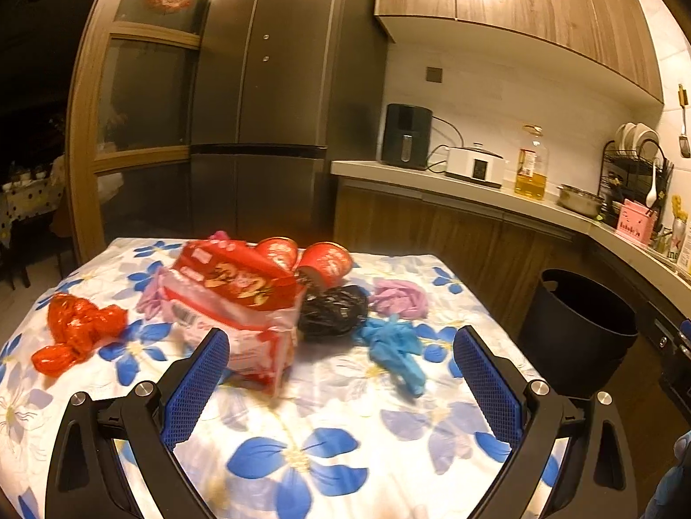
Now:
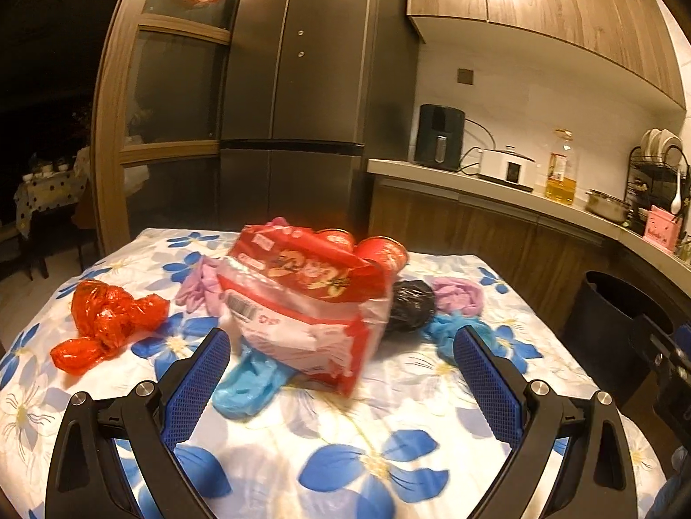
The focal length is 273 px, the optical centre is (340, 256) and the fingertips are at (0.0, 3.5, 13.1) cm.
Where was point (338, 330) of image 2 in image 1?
[253, 336]
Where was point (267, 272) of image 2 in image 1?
[205, 283]
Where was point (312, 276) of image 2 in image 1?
[243, 286]
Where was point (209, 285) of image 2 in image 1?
[163, 294]
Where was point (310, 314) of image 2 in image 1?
[239, 320]
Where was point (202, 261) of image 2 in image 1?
[159, 272]
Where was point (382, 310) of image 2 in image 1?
[289, 319]
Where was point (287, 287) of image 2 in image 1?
[222, 296]
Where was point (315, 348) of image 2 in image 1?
[240, 352]
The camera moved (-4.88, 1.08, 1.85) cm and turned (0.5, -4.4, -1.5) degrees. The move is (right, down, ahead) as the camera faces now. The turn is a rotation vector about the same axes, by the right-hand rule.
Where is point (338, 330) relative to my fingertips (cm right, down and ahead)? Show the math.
Match in image 1: (253, 336)
Lens distortion: too large to triangulate
Depth by eye ~ 17.0 cm
Right of the camera = (x - centre x) * depth / focal length = (338 - 340) * 17.0 / 273 = -0.1 cm
Down from the camera = (y - centre y) * depth / focal length = (330 - 256) * 17.0 / 273 = 4.6 cm
Offset = (right, down, depth) - fingertips = (-0.1, 4.6, 17.0) - (0.0, 3.5, 13.1) = (-0.1, 1.1, 3.9) cm
Would the fingertips close on that exact spot? no
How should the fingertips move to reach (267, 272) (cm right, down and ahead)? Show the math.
Match in image 1: (205, 283)
Lens distortion: too large to triangulate
Depth by eye ~ 22.9 cm
Right of the camera ~ -6.3 cm
Down from the camera ~ 1.4 cm
Offset = (right, down, depth) - fingertips = (-6.3, 1.4, 22.9) - (0.0, 3.5, 13.1) = (-6.3, -2.1, 9.8) cm
Would the fingertips close on that exact spot? no
